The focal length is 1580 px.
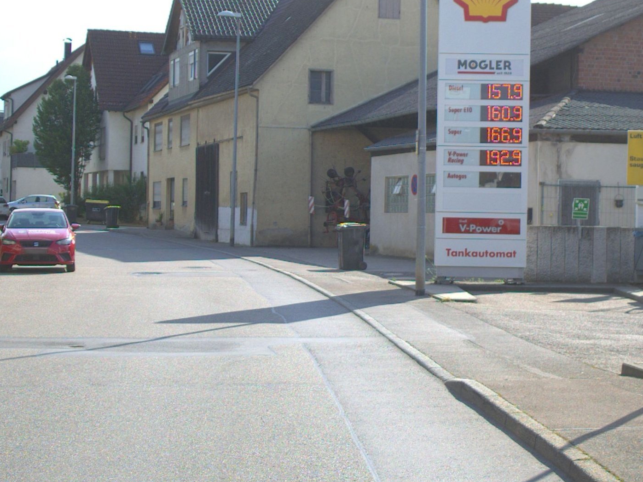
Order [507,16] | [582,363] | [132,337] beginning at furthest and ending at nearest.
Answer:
1. [507,16]
2. [132,337]
3. [582,363]

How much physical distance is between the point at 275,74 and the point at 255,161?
3905 mm

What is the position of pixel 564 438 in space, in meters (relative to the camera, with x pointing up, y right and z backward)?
(-1.21, 1.50, -9.80)

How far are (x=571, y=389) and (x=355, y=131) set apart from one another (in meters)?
44.7

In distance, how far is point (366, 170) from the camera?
54.5 m

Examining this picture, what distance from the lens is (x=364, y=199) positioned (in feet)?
187

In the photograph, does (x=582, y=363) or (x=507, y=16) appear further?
(x=507, y=16)

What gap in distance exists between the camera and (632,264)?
2993 centimetres

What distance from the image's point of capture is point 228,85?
211 feet

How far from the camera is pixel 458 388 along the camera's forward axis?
13588mm

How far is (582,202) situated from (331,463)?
2700 cm

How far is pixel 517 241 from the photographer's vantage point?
2920 cm

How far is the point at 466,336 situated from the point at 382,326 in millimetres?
2021

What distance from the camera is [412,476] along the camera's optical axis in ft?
29.5

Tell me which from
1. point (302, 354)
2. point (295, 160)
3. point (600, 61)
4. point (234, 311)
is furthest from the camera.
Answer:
point (295, 160)

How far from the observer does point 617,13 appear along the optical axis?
5373 centimetres

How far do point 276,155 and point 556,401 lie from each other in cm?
4477

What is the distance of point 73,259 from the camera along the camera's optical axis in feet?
116

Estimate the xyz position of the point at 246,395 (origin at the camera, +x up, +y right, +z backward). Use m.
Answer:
(-1.29, -0.63, -13.24)

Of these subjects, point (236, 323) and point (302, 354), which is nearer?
point (302, 354)

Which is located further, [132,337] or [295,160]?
[295,160]

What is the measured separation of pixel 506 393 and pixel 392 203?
3412cm

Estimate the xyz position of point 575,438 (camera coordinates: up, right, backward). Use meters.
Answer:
(-1.22, 1.57, -9.82)
